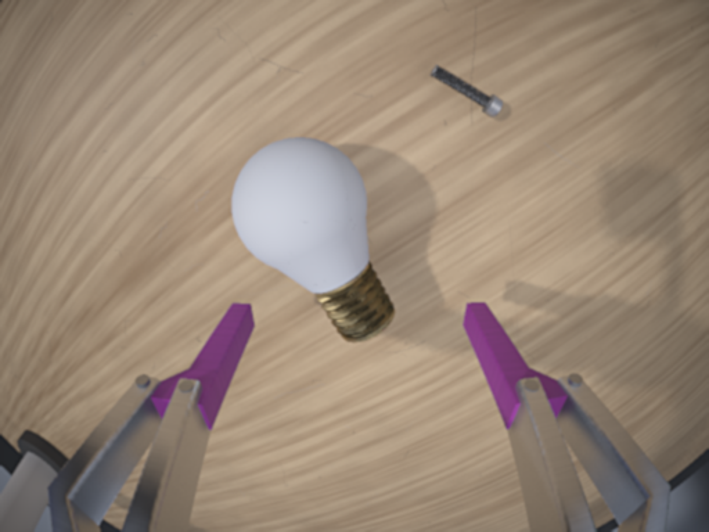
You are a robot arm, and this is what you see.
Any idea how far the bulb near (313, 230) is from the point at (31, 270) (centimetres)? 20.9 cm.
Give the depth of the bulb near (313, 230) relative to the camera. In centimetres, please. 10.1 cm.
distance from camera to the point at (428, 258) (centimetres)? 15.6 cm.
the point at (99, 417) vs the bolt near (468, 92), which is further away The point at (99, 417).
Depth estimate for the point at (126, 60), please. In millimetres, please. 114 mm.
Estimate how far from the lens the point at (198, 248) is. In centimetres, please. 15.2 cm.
